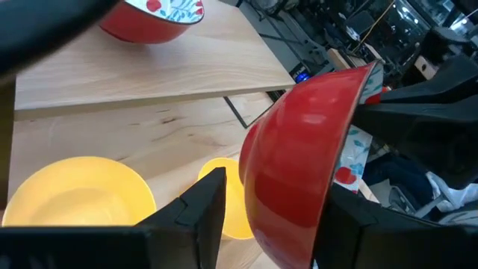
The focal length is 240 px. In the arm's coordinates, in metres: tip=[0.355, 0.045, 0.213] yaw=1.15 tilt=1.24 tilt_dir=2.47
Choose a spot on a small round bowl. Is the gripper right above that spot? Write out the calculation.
Small round bowl: at (145, 22)
Spot straight below the gripper: (262, 179)
Offset right in the picture ≈ -0.083 m
Offset up in the picture ≈ 0.128 m
Picture right, in the arm's axes = (cos(yaw), sin(yaw)) = (cos(1.15), sin(1.15)) = (0.408, 0.913)
Picture up, in the arm's axes = (-sin(yaw), cos(yaw)) = (-0.913, 0.408)
Move = offset right * picture right + offset up * picture up = -0.083 * (0.408, 0.913) + 0.128 * (-0.913, 0.408) = (-0.151, -0.024) m
Goal = tip + move = (0.355, 0.045) + (-0.151, -0.024) = (0.204, 0.021) m
Length of the move = sqrt((-0.151)^2 + (-0.024)^2) = 0.153 m
Lined up (within 0.02 m)? 0.153 >= 0.02, so no
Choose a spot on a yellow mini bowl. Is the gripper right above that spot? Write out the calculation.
Yellow mini bowl: at (85, 191)
Spot straight below the gripper: (262, 179)
Offset right in the picture ≈ -0.066 m
Offset up in the picture ≈ 0.080 m (measured in the arm's xy plane; from this camera angle, the point appears below the landing spot)
Picture right, in the arm's axes = (cos(yaw), sin(yaw)) = (cos(1.15), sin(1.15)) = (0.408, 0.913)
Picture up, in the arm's axes = (-sin(yaw), cos(yaw)) = (-0.913, 0.408)
Move = offset right * picture right + offset up * picture up = -0.066 * (0.408, 0.913) + 0.080 * (-0.913, 0.408) = (-0.100, -0.028) m
Goal = tip + move = (0.355, 0.045) + (-0.100, -0.028) = (0.255, 0.017) m
Length of the move = sqrt((-0.100)^2 + (-0.028)^2) = 0.104 m
Lined up (within 0.02 m)? 0.104 >= 0.02, so no
